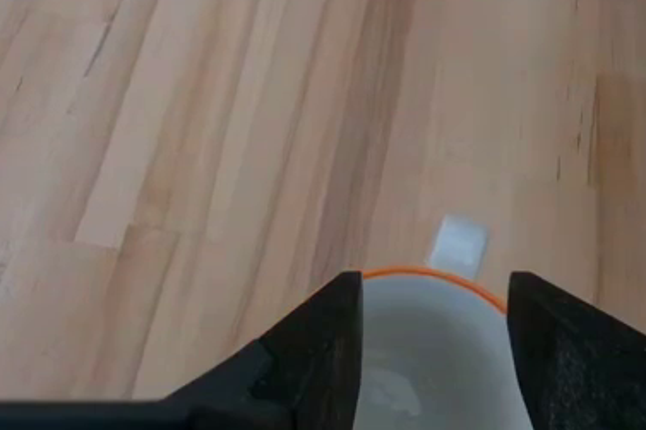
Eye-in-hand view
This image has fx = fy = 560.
(1) Advance the TCP 7 centimetres along its approach direction: would it remain short of the orange-rimmed mug? (yes/no)
Solution: no
(2) pointing at the orange-rimmed mug: required horizontal and vertical move
In centimeters, please. Roughly is fine. Write numbers in words.
Solution: zero centimetres left and four centimetres down
